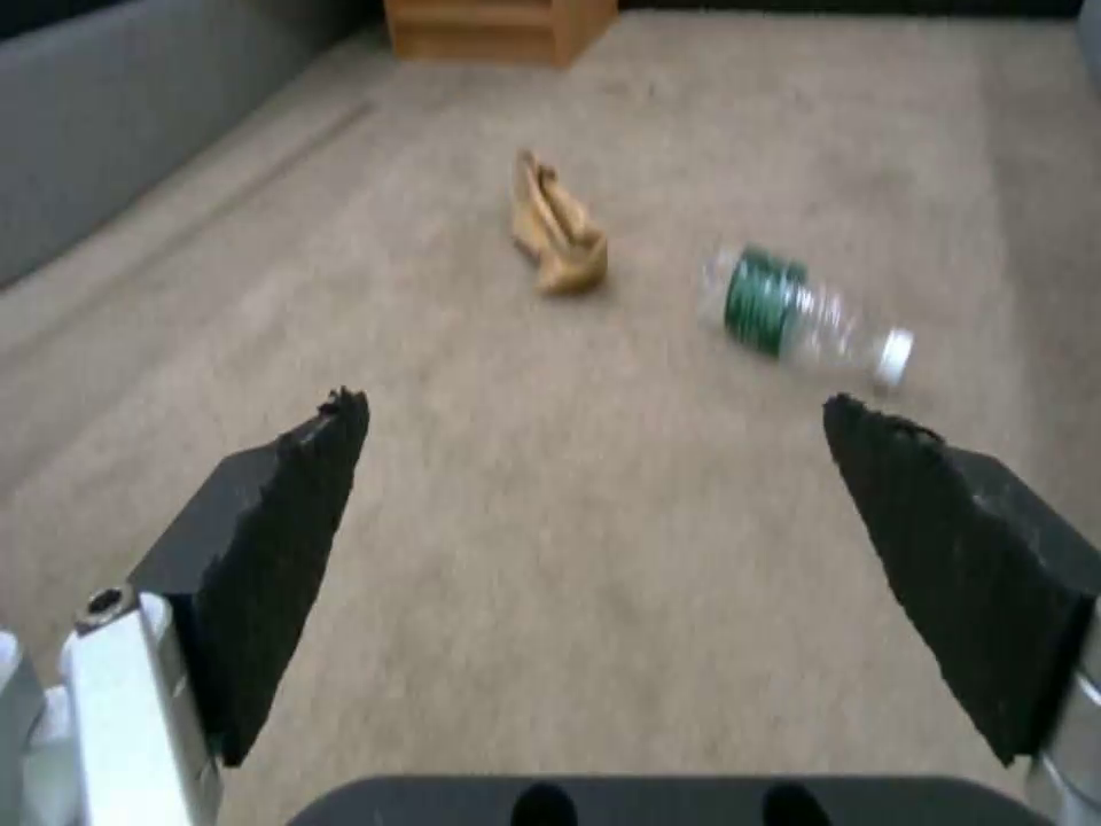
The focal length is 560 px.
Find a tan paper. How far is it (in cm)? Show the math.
Pixel: (556, 228)
Endpoints: (519, 150), (585, 291)
Size in the image = √((585 − 519)² + (291 − 150)²) = 156 px
Real size ≈ 16.9 cm
Distance = focal length × real size / size in the image = 560 × 16.9 / 156 = 60.7 cm
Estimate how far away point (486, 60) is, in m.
1.12
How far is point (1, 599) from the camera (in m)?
0.41
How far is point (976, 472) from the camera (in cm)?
8.8
